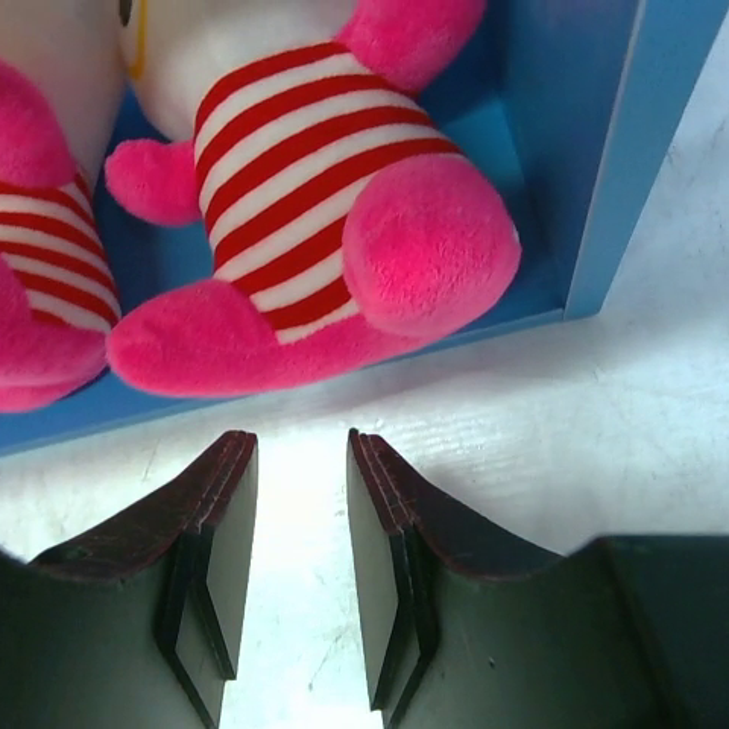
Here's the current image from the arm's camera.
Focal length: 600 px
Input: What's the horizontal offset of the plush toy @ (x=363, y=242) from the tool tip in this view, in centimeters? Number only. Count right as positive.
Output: 1.7
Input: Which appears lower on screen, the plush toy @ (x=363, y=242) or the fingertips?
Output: the fingertips
